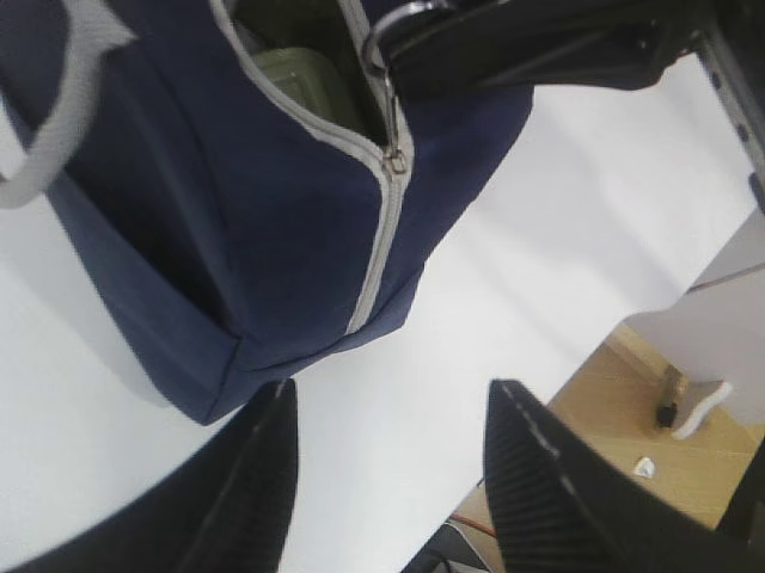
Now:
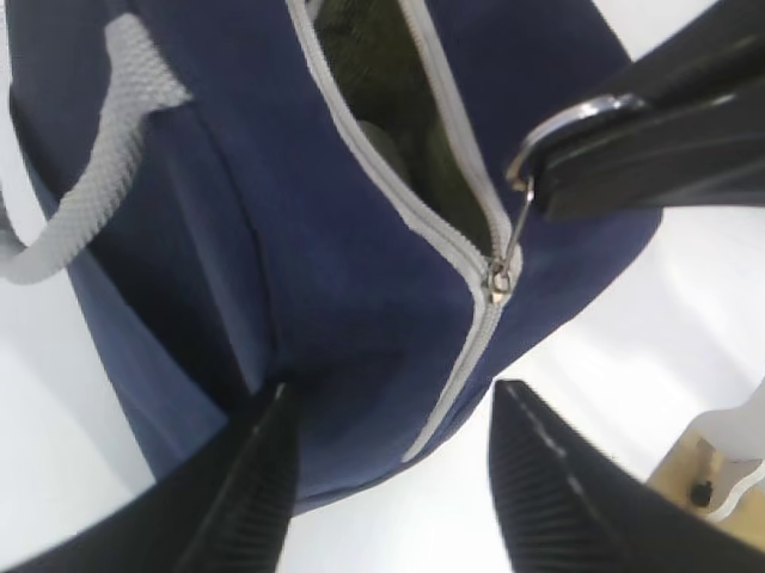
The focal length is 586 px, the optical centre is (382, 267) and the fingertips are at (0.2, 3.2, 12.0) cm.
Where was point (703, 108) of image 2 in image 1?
[492, 7]
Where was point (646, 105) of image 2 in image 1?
[450, 6]
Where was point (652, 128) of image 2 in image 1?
[458, 24]
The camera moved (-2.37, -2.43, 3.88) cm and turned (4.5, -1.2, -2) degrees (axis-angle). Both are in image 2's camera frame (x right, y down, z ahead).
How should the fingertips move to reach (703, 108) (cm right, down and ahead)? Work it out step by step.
In image 1: (492, 7)
Lens distortion: small
With the camera's turn undone = (492, 7) rotated by (-4.5, 1.2, 2) degrees = (509, 63)
Shift in x = 509 - 703 = -194 px
Pixels from centre = 509 - 382 = 127 px
Depth = (focal length * move right - pixels from centre * move ahead) / shift = (586 * (-2.37) - 127 * 3.88) / (-194) = (-1388.82 - 492.76) / (-194) = -1881.58 / (-194) = 9.7 cm
Right of the camera = (x - centre x) * depth / focal length = (703 - 382) * 9.7 / 586 = 5.3 cm
Down from the camera = (y - centre y) * depth / focal length = (108 - 267) * 9.7 / 586 = -2.6 cm
Offset = (right, down, depth) - fingertips = (5.3, -2.6, 9.7) - (0.2, 3.2, 12.0) = (5.1, -5.8, -2.3) cm
Would closing now pinch that exact spot? no
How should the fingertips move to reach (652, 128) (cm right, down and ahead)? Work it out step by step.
In image 1: (458, 24)
Lens distortion: small
With the camera's turn undone = (458, 24) rotated by (-4.5, 1.2, 2) degrees = (476, 79)
Shift in x = 476 - 652 = -176 px
Pixels from centre = 476 - 382 = 94 px
Depth = (focal length * move right - pixels from centre * move ahead) / shift = (586 * (-2.37) - 94 * 3.88) / (-176) = (-1388.82 - 364.72) / (-176) = -1753.54 / (-176) = 10.0 cm
Right of the camera = (x - centre x) * depth / focal length = (652 - 382) * 10.0 / 586 = 4.6 cm
Down from the camera = (y - centre y) * depth / focal length = (128 - 267) * 10.0 / 586 = -2.4 cm
Offset = (right, down, depth) - fingertips = (4.6, -2.4, 10.0) - (0.2, 3.2, 12.0) = (4.4, -5.6, -2.0) cm
Would closing now pinch that exact spot? no
